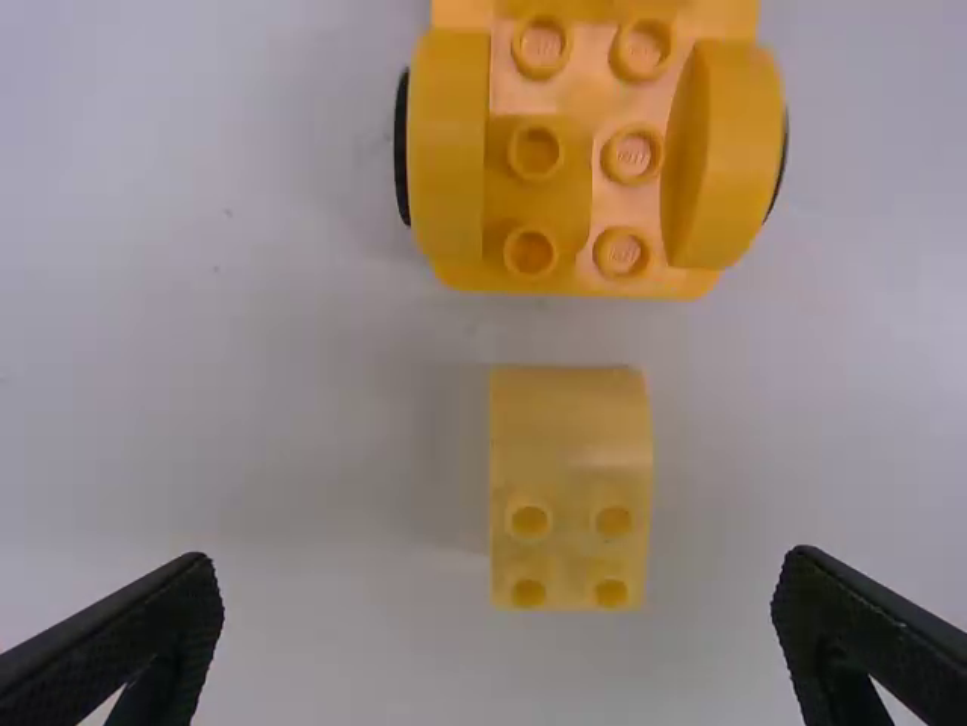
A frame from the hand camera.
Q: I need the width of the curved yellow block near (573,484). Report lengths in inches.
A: 1.2 in.
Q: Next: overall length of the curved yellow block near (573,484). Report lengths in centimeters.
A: 5.0 cm.
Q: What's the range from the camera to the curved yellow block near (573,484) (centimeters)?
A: 11.2 cm.
